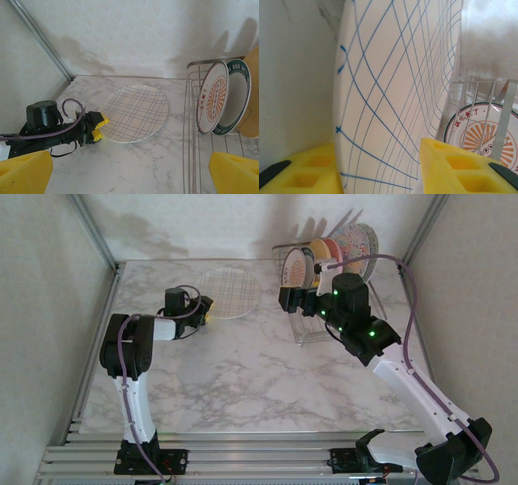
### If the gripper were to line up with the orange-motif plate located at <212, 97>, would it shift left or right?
right

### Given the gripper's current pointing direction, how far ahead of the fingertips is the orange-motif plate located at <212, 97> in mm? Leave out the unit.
293

